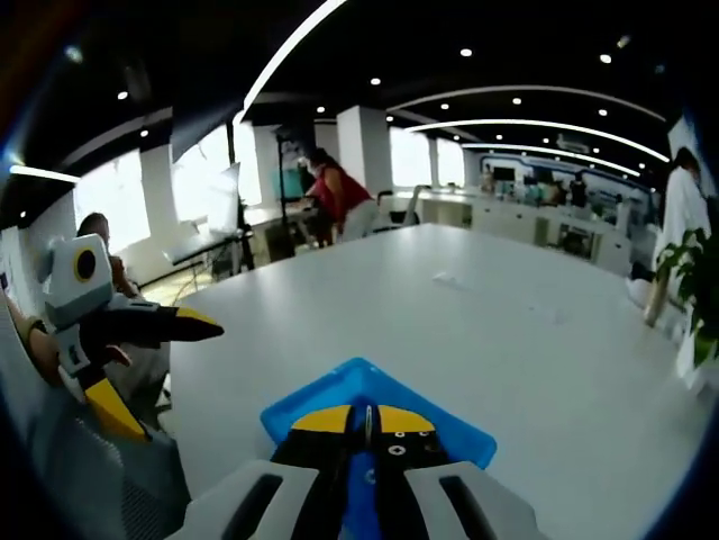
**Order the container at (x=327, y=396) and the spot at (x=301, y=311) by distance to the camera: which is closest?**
The container at (x=327, y=396) is nearer.

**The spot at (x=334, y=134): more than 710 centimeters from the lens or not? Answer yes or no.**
no

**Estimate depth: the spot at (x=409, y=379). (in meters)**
Close to 0.274 meters.

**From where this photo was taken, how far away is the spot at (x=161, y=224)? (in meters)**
It's 2.765 meters away.

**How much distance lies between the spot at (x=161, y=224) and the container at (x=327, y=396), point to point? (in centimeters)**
~429.7 centimeters

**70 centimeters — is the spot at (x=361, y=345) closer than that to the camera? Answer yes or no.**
yes

